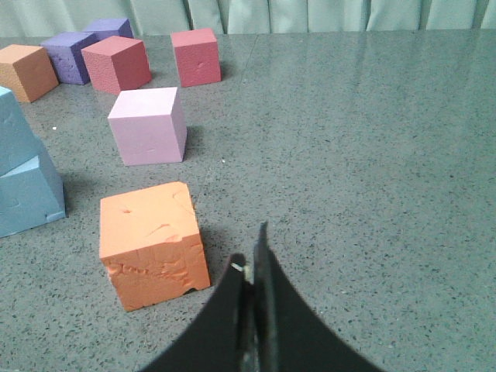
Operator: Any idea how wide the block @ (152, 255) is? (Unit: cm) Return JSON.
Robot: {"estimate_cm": 6.2}
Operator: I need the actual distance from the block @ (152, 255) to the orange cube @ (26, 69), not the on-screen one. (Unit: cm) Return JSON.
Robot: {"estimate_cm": 42.7}
